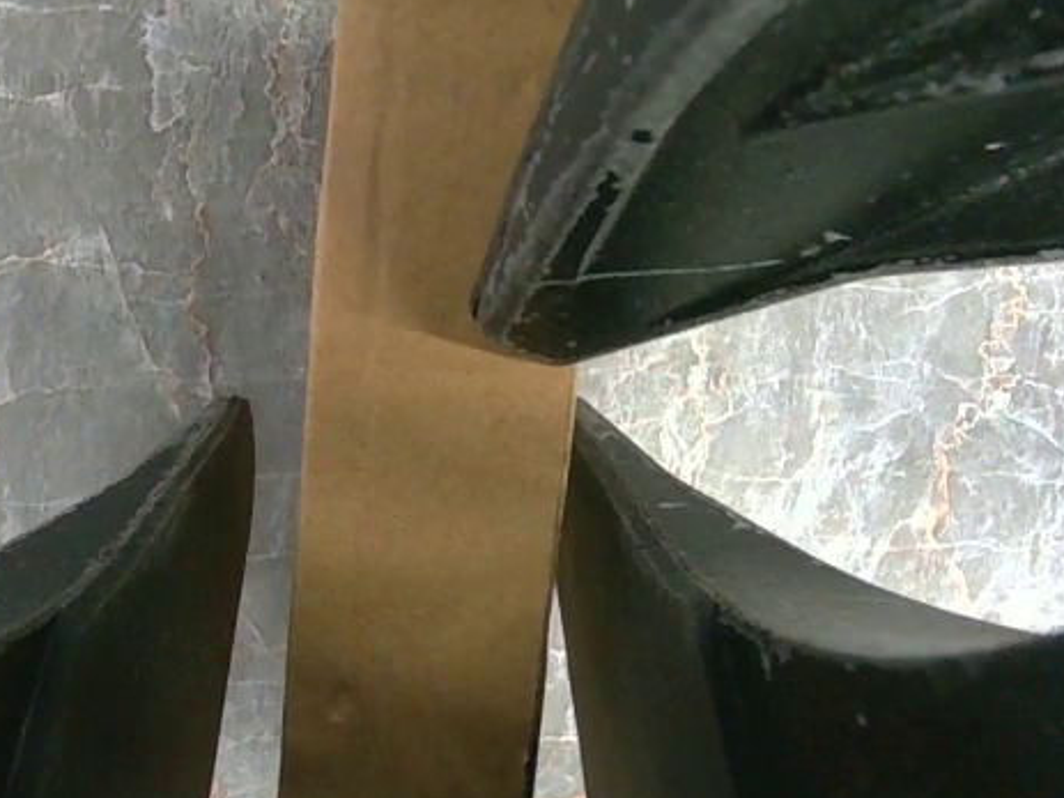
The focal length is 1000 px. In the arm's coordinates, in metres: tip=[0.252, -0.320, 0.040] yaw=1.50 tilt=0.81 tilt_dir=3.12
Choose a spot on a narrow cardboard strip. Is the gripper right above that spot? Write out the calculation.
Narrow cardboard strip: pixel (437, 419)
Going straight down, the gripper lands at: (395, 421)
Error right in the picture ~ 0.007 m
Error up in the picture ~ 0.011 m
Picture right, in the arm's axes = (cos(yaw), sin(yaw)) = (cos(1.50), sin(1.50)) = (0.071, 0.997)
Picture up, in the arm's axes = (-sin(yaw), cos(yaw)) = (-0.997, 0.071)
Move = error right * picture right + error up * picture up = 0.007 * (0.071, 0.997) + 0.011 * (-0.997, 0.071) = (-0.010, 0.008) m
Target = tip + move = (0.252, -0.320) + (-0.010, 0.008) = (0.242, -0.312) m
Length of the move = sqrt((-0.010)**2 + 0.008**2) = 0.013 m
Lined up (within 0.02 m)? 0.013 < 0.02, so yes
